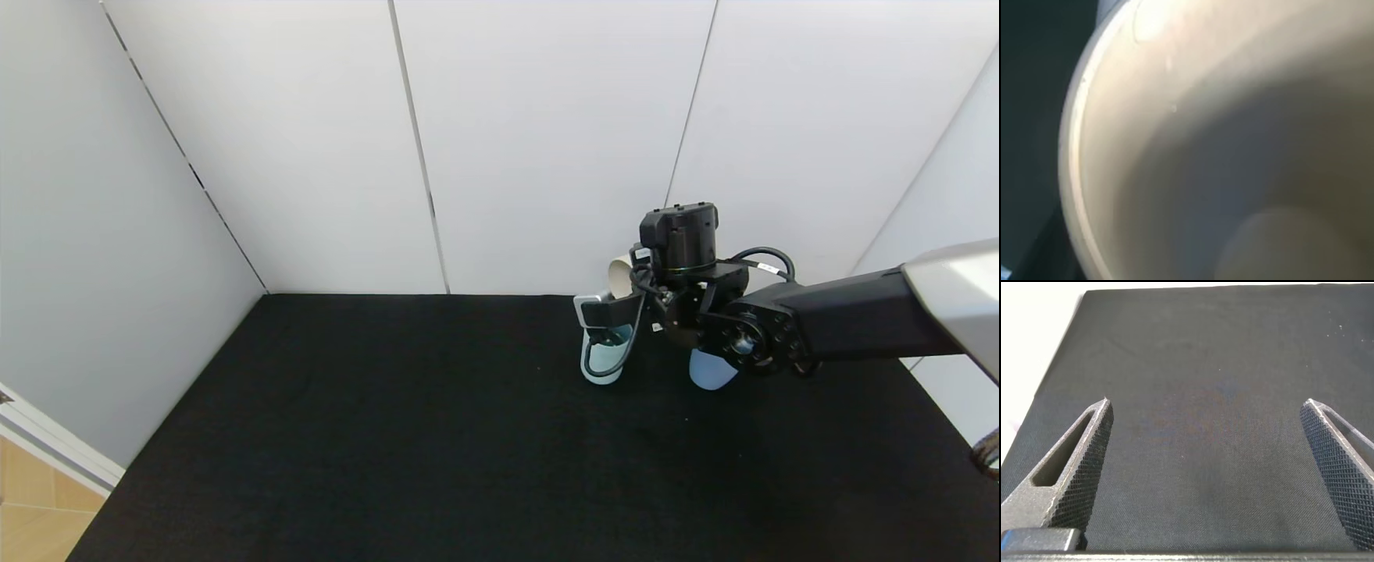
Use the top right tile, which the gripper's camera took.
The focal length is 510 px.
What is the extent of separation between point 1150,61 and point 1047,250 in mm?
36

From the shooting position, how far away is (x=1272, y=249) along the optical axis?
13.9 cm

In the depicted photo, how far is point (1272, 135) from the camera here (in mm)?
124

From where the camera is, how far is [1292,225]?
0.141 metres

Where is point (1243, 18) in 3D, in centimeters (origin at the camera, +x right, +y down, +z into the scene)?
(1.1, -2.3, 9.7)

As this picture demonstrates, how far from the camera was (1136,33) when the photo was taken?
3.38 inches

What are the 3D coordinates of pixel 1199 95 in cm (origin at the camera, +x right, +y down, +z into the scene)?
(0.3, -0.9, 10.7)

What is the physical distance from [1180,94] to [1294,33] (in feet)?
0.084

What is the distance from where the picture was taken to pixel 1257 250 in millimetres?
139

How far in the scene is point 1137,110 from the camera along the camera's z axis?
0.094 metres

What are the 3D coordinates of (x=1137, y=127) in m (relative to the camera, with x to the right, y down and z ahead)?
(-0.009, -0.002, 0.096)

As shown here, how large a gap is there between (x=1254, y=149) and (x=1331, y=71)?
0.029 meters

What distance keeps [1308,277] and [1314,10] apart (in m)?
0.073

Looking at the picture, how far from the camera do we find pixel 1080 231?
0.069 m

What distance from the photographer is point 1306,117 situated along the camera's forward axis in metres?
0.120

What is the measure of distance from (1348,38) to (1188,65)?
3.2 cm

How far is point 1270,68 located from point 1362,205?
4.6 centimetres

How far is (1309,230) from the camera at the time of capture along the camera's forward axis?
0.458 feet
